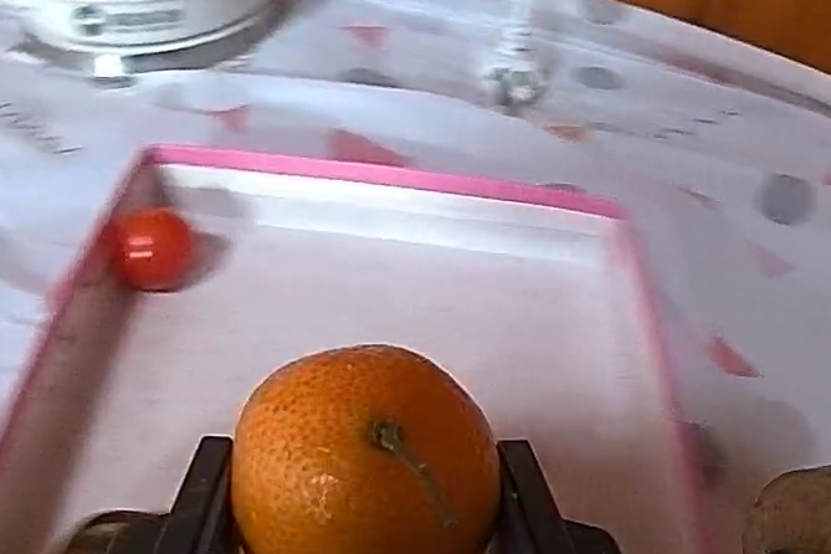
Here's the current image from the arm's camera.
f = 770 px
How wide do my fingers need to spread to hold the red cherry tomato (metres)? Just the number.
0.028
